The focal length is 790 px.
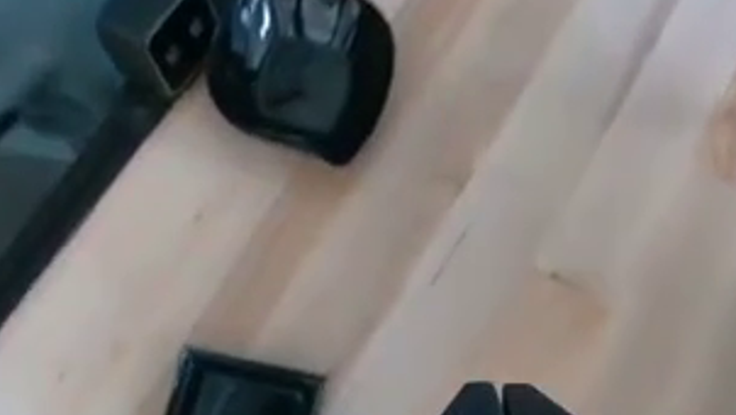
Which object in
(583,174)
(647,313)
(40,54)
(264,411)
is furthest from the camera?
(40,54)

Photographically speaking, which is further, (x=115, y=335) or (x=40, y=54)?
(x=40, y=54)

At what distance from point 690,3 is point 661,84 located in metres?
0.054

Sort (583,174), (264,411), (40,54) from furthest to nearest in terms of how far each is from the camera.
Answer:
(40,54) → (583,174) → (264,411)

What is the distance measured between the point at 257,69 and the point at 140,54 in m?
0.049

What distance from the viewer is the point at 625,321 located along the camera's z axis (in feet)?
1.181

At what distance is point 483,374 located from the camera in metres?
0.350

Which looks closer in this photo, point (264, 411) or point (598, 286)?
point (264, 411)

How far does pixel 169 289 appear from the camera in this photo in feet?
1.193

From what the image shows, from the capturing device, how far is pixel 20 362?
35.0cm

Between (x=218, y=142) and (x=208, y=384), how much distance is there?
4.61 inches

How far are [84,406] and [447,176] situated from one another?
0.192m

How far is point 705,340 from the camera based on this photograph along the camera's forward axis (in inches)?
14.05

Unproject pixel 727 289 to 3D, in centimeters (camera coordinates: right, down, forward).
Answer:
(17.3, 3.9, 36.6)

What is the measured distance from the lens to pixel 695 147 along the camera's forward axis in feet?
1.295

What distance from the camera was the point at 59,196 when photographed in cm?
37.9

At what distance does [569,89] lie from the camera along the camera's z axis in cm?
40.5

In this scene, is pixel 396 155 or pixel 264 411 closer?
pixel 264 411

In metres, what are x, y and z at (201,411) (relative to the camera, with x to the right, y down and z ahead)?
(-0.069, 0.085, 0.334)

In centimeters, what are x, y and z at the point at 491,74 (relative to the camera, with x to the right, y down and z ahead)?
(6.3, -6.6, 40.8)

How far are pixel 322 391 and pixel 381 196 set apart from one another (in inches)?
3.81

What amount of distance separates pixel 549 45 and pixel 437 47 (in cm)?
5.8

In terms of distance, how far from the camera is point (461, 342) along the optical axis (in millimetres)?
355
